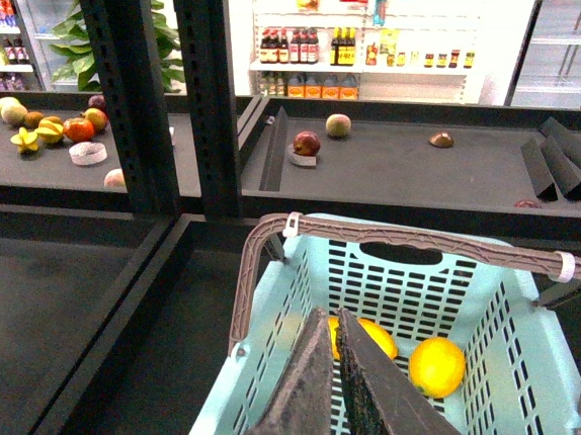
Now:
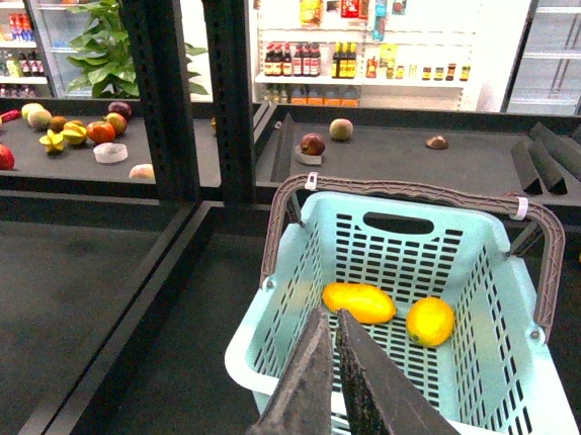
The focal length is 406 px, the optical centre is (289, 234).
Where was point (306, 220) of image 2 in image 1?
[290, 254]
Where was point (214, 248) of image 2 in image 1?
[194, 267]
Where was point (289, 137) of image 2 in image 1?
[283, 133]
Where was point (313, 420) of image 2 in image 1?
on the gripper
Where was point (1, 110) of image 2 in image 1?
out of view
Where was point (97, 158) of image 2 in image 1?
[73, 159]
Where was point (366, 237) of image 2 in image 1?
[364, 266]
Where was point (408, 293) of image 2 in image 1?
[411, 329]
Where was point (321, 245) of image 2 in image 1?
[311, 275]
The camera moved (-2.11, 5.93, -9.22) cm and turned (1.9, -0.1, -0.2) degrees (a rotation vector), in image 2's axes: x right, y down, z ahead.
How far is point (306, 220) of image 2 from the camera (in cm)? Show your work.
In image 1: (290, 254)
Lens distortion: small
With the camera's turn undone = (290, 254) rotated by (-1.9, 0.1, 0.2) degrees = (291, 268)
Parallax in y = 268 - 220 = 48 px
Pixels from centre = 268 - 234 = 34 px
Depth = (focal length · move down - pixels from centre · move ahead) / parallax = (406 · 5.93 - 34 · (-9.22)) / 48 = (2407.58 - (-313.48)) / 48 = 2721.06 / 48 = 56.7 cm
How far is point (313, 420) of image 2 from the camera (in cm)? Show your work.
In image 1: it moves with the camera, so can't triangulate
Depth ≈ 6.4 cm
